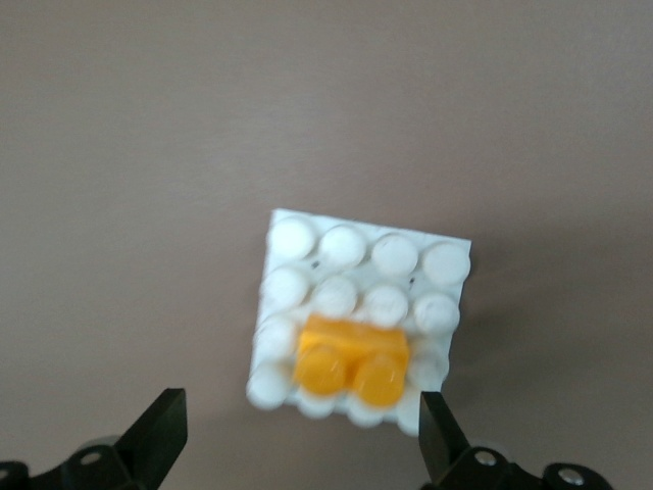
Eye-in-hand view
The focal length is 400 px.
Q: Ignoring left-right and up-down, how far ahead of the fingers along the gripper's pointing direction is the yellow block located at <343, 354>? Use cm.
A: I'd say 5.4 cm.
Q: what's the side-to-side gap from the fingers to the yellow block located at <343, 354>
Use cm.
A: Approximately 1.8 cm right.
